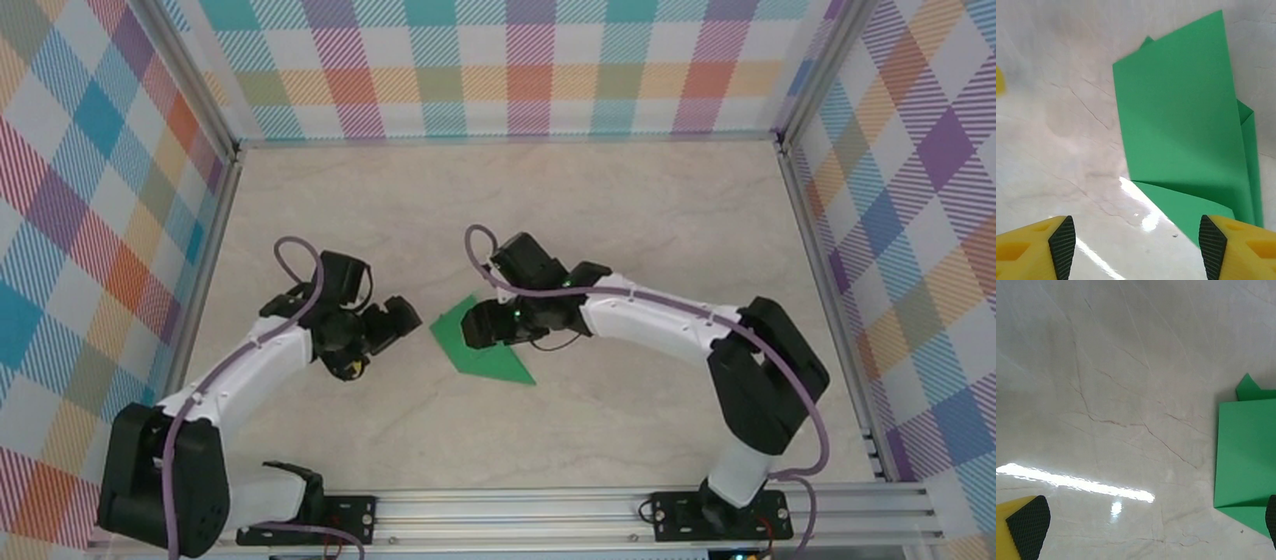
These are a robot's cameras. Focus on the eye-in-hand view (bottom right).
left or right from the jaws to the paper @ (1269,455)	Right
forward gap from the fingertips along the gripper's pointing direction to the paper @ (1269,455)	101 mm
